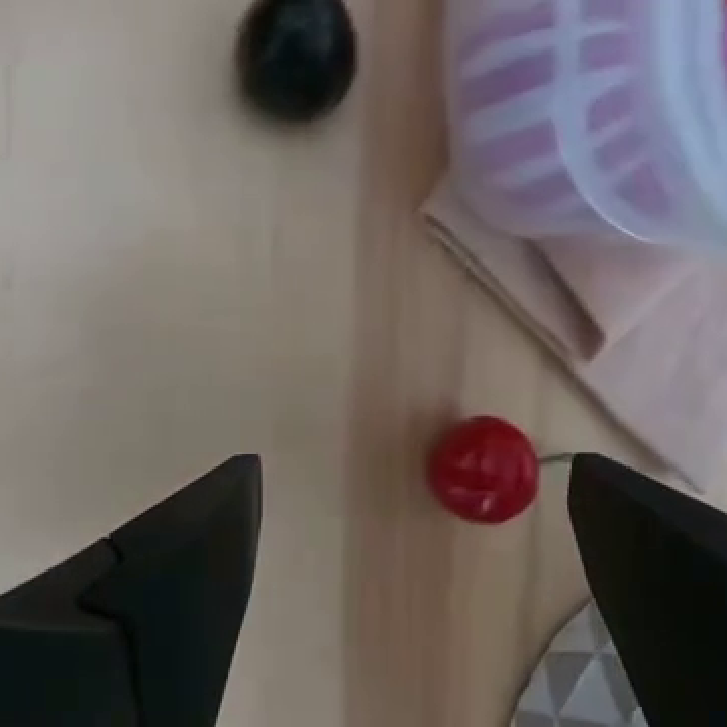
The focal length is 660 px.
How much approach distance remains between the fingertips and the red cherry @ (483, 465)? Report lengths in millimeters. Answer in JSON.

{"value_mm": 24}

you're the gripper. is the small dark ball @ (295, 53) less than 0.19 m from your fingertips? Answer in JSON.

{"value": true}

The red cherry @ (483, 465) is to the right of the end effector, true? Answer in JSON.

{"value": true}

